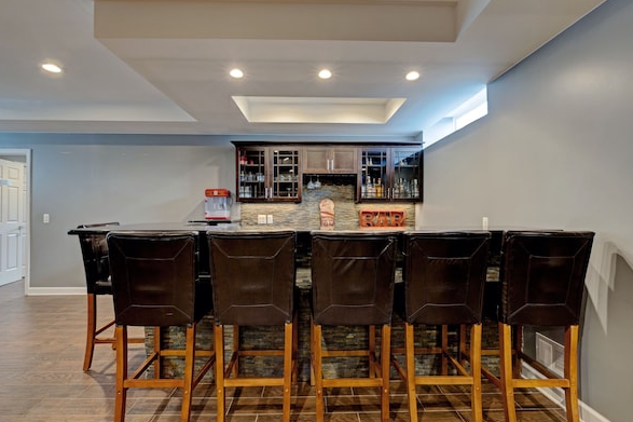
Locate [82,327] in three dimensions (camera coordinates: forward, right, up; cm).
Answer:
(320, -244, -121)

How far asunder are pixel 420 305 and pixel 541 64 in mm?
1813

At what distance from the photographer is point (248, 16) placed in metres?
1.89

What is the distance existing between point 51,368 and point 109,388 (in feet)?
2.13

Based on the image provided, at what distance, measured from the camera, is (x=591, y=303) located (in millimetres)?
1744

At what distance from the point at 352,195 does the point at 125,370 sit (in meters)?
3.48

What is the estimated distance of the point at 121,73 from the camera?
2866mm

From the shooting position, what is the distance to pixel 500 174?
249cm

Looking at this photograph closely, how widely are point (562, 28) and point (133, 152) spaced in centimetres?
490

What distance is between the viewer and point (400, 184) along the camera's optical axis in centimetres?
445

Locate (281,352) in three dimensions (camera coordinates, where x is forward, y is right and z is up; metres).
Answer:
(2.06, -0.23, -0.94)

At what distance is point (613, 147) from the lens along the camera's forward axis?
160 cm

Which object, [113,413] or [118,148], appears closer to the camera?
[113,413]

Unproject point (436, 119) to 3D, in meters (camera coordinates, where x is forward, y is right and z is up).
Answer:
(3.74, 1.46, 1.12)

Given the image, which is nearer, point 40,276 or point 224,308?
point 224,308

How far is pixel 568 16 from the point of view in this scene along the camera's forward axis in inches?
67.3

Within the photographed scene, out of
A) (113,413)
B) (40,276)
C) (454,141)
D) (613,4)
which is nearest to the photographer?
(613,4)

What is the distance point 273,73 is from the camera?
242 cm

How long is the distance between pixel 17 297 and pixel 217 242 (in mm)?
4624

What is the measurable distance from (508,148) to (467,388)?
5.86 feet

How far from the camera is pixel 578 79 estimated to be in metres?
1.79

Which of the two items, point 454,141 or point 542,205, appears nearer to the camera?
point 542,205

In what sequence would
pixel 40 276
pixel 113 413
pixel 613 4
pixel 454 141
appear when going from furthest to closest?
pixel 40 276 > pixel 454 141 > pixel 113 413 > pixel 613 4
